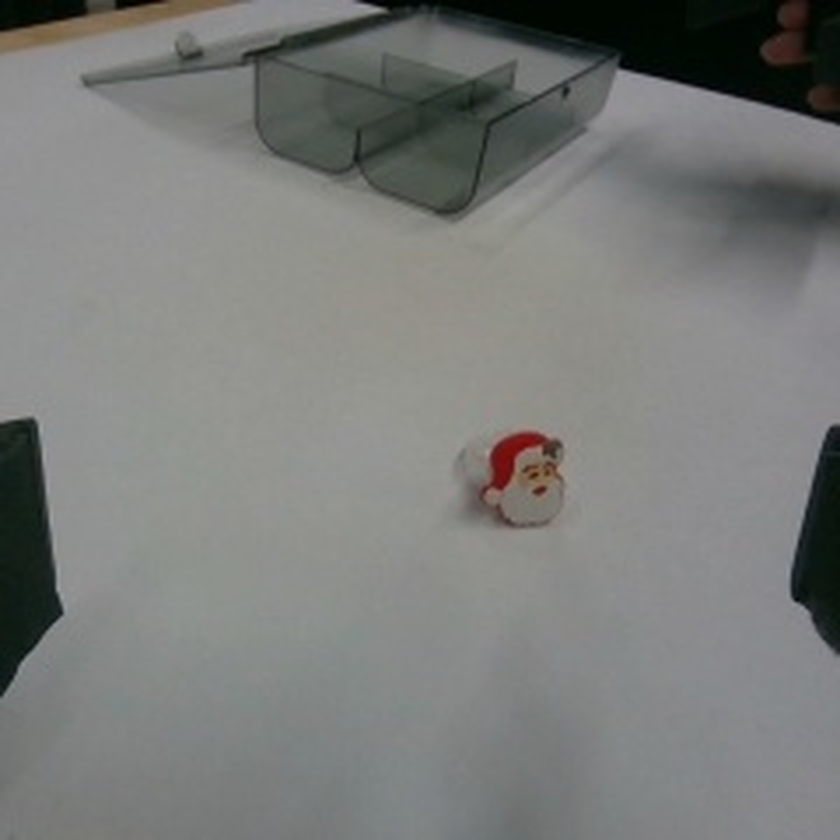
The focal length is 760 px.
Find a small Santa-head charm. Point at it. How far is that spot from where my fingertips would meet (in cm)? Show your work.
Where the fingertips would meet: pixel (415, 471), depth: about 11.4 cm
Small Santa-head charm: pixel (512, 463), depth: about 19.4 cm
Ahead = object depth - fingertip depth = 19.4 - 11.4 = 8.0 cm
Right of the fingertips: about 3.2 cm
Down from the fingertips: about 0.4 cm
Straight-line distance = sqrt(ahead^2 + right^2 + down^2) = sqrt(8.0^2 + 3.2^2 + 0.4^2) = 8.6 cm
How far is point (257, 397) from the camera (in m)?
0.234
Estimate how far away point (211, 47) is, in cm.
50.8
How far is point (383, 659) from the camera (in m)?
0.170
